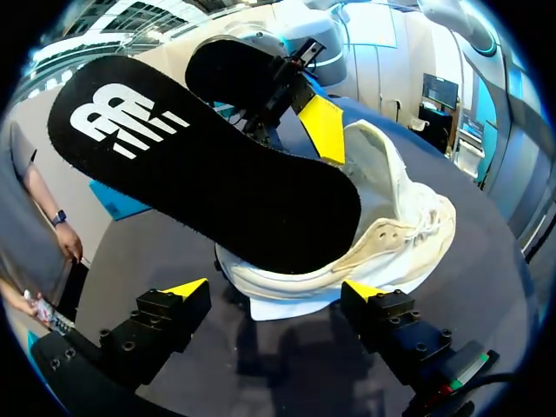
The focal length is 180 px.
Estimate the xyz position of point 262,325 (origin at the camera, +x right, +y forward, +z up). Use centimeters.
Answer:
(-1.4, 17.0, -12.0)

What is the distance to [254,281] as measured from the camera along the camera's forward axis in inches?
4.87

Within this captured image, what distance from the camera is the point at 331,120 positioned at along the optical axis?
9.6 centimetres

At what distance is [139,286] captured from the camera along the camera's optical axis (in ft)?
0.730

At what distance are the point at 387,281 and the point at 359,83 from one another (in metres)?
2.293

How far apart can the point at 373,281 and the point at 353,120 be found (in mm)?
583

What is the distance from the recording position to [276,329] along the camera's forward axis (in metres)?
0.164

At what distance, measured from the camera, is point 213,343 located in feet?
0.520

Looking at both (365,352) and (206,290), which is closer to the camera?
(206,290)

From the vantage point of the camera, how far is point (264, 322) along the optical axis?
6.76 inches

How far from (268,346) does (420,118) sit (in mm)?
2814

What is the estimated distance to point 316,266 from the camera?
0.379ft

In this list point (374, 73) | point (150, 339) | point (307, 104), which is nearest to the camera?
point (150, 339)

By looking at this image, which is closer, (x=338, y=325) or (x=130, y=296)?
(x=338, y=325)

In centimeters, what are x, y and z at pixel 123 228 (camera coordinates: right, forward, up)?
(-38.3, 34.4, -3.7)

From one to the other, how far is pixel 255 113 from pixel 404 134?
1.672ft

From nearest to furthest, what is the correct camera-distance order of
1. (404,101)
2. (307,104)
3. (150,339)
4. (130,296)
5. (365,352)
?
(150,339) → (307,104) → (365,352) → (130,296) → (404,101)

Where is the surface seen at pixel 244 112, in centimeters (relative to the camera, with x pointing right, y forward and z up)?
(-3.1, 16.0, 9.9)

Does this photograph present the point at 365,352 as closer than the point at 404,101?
Yes

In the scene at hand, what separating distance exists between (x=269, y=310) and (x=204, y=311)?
3.26 inches

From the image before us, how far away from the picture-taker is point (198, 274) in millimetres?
229

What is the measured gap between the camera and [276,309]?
0.535 ft

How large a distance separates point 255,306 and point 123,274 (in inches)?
10.99
